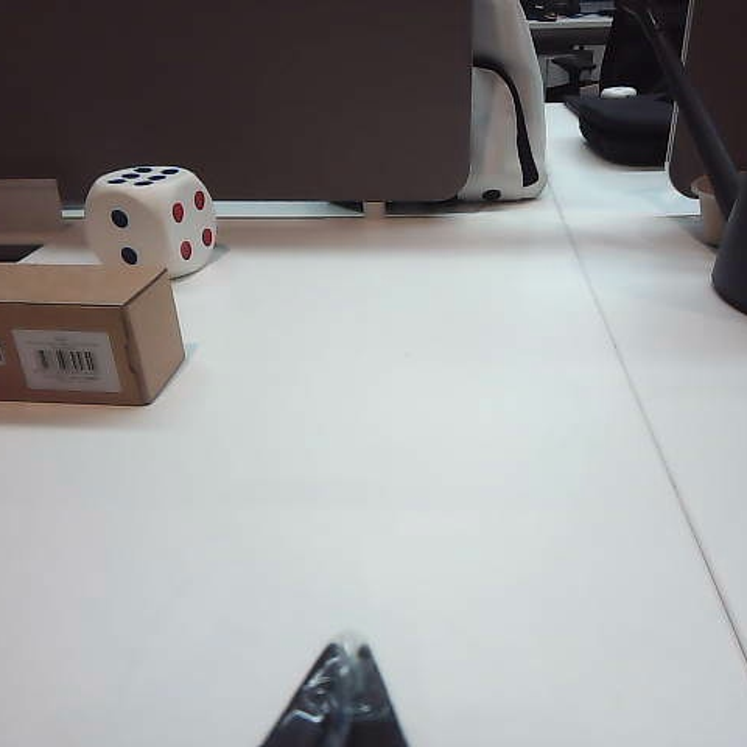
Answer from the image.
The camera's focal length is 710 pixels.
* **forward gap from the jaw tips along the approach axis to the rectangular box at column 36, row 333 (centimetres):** 30.4
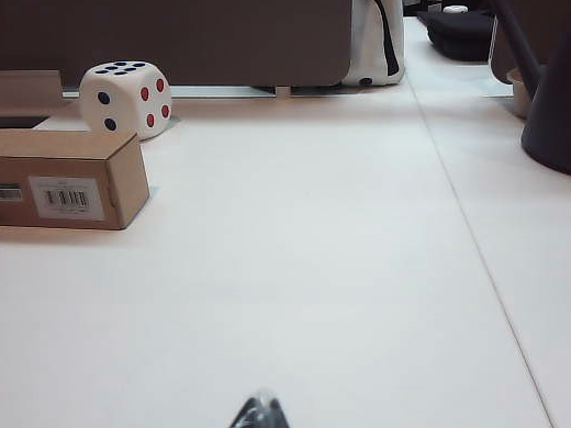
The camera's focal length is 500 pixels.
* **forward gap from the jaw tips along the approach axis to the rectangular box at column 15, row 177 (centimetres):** 30.6
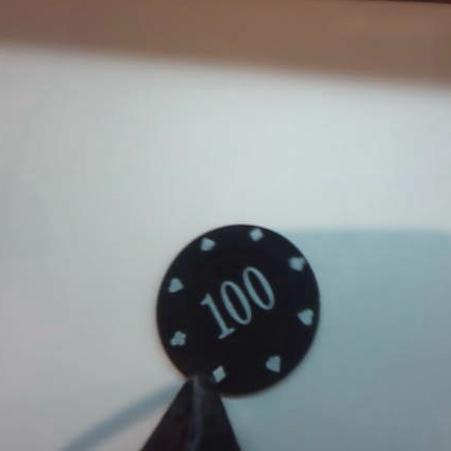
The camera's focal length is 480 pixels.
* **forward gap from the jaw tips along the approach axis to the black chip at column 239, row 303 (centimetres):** 2.0
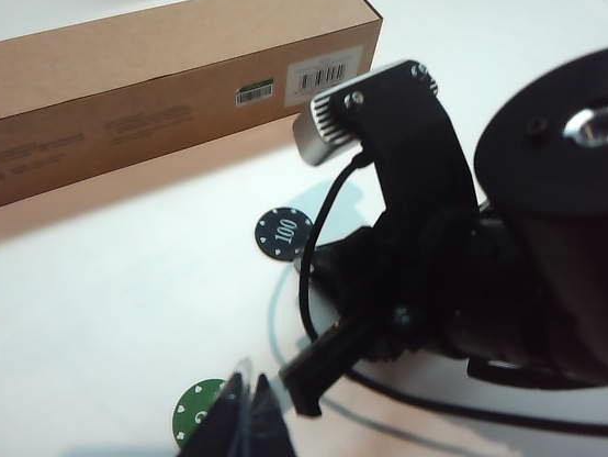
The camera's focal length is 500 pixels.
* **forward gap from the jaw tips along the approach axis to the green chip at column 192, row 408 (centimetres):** 10.4
